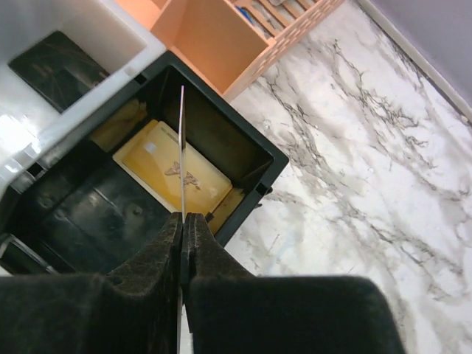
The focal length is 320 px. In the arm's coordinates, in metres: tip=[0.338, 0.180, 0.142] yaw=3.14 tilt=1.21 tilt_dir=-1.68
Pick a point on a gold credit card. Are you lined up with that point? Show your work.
Gold credit card: at (150, 158)
Where the gripper would land if lowered vertically: (151, 247)
Gap right in the image ≈ -0.005 m
Gap up in the image ≈ 0.075 m
Image right, in the arm's axes = (cos(yaw), sin(yaw)) = (cos(3.14), sin(3.14)) = (-1.000, 0.002)
Image up, in the arm's axes = (-sin(yaw), cos(yaw)) = (-0.002, -1.000)
Move = gap right · image right + gap up · image up = -0.005 · (-1.000, 0.002) + 0.075 · (-0.002, -1.000) = (0.005, -0.075) m
Target = tip + move = (0.338, 0.180) + (0.005, -0.075) = (0.343, 0.105) m
Length of the move = √(0.005² + (-0.075)²) = 0.075 m
Lined up (within 0.02 m)? 0.075 ≥ 0.02, so no
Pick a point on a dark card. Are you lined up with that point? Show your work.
Dark card: at (54, 66)
Where the gripper would land if lowered vertically: (151, 247)
Gap right in the image ≈ -0.091 m
Gap up in the image ≈ 0.154 m
Image right, in the arm's axes = (cos(yaw), sin(yaw)) = (cos(3.14), sin(3.14)) = (-1.000, 0.002)
Image up, in the arm's axes = (-sin(yaw), cos(yaw)) = (-0.002, -1.000)
Move = gap right · image right + gap up · image up = -0.091 · (-1.000, 0.002) + 0.154 · (-0.002, -1.000) = (0.091, -0.154) m
Target = tip + move = (0.338, 0.180) + (0.091, -0.154) = (0.429, 0.026) m
Length of the move = √(0.091² + (-0.154)²) = 0.179 m
Lined up (within 0.02 m)? 0.179 ≥ 0.02, so no
